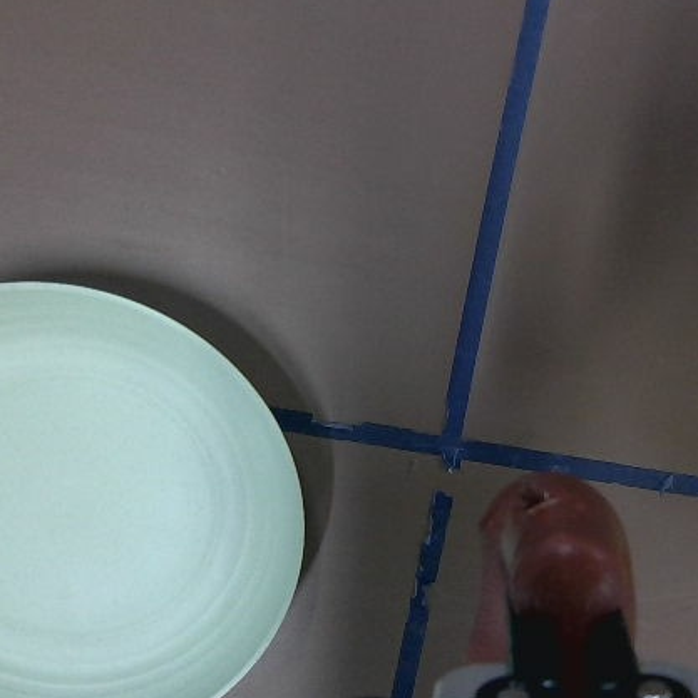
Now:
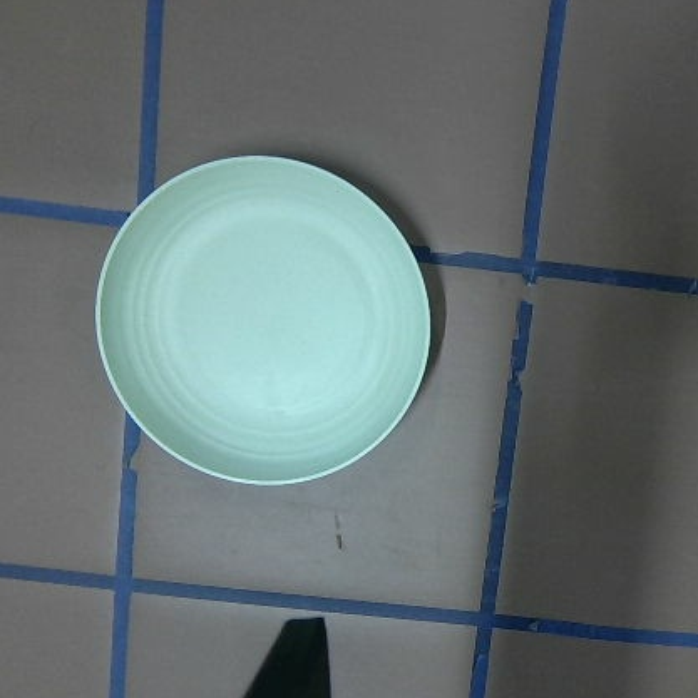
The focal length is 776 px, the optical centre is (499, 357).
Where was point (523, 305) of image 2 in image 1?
[439, 497]
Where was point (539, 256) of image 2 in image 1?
[466, 434]
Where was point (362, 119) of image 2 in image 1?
[223, 229]
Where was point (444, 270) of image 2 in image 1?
[332, 445]
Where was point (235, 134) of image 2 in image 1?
[25, 235]
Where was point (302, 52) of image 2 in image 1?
[136, 124]
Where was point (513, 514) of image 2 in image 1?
out of view
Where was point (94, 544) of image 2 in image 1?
out of view
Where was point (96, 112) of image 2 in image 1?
out of view
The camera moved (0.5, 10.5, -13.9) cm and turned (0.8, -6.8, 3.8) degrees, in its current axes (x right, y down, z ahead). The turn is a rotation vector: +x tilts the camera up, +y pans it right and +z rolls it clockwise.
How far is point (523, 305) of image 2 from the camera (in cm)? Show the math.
Same point in image 1: (439, 497)
Lens distortion: small
Without the rotation = (439, 497) rotated by (-0.8, 6.8, -3.8) degrees = (541, 509)
Shift in y = 509 − 305 = 204 px
Pixels from centre = 509 − 357 = 152 px
Depth = (focal length × move down − pixels from centre × move ahead) / shift = (776 × 10.5 − 152 × (-13.9)) / 204 = (8148 − (-2112.8)) / 204 = 10260.8 / 204 = 50.3 cm
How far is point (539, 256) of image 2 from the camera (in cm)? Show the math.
Same point in image 1: (466, 434)
Lens distortion: small
Without the rotation = (466, 434) rotated by (-0.8, 6.8, -3.8) degrees = (564, 444)
Shift in y = 444 − 256 = 188 px
Pixels from centre = 444 − 357 = 87 px
Depth = (focal length × move down − pixels from centre × move ahead) / shift = (776 × 10.5 − 87 × (-13.9)) / 188 = (8148 − (-1209.3)) / 188 = 9357.3 / 188 = 49.8 cm
